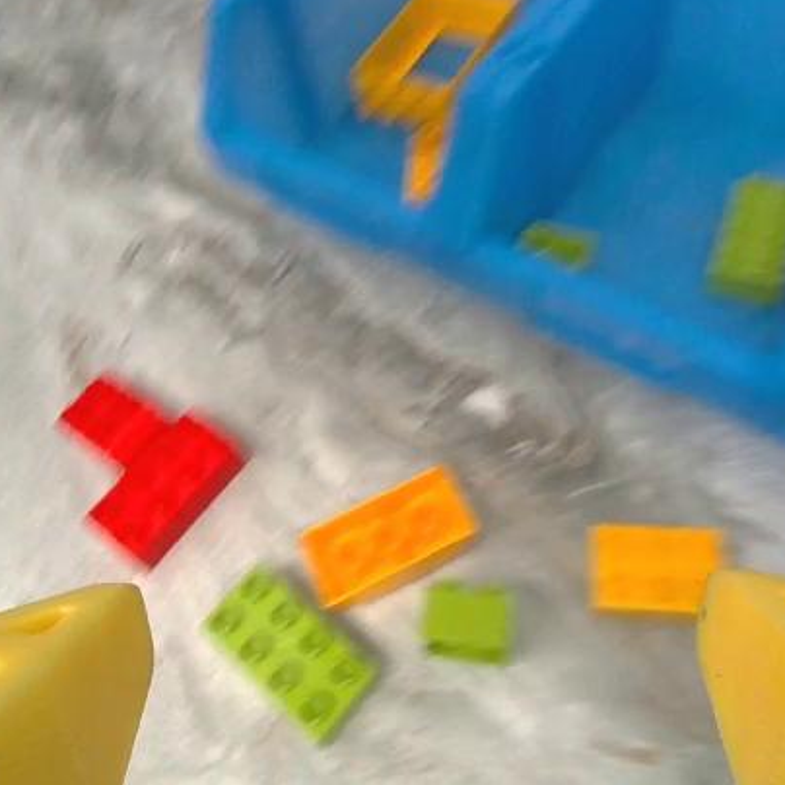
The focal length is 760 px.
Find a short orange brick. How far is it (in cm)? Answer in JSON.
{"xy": [655, 568], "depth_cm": 28.4}
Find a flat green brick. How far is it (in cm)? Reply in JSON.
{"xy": [290, 651], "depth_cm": 28.1}
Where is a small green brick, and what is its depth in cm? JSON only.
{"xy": [469, 622], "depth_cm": 26.8}
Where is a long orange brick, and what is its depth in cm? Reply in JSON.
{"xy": [389, 535], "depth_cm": 29.9}
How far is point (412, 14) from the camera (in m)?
0.478
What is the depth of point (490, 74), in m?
0.308
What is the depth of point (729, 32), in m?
0.423
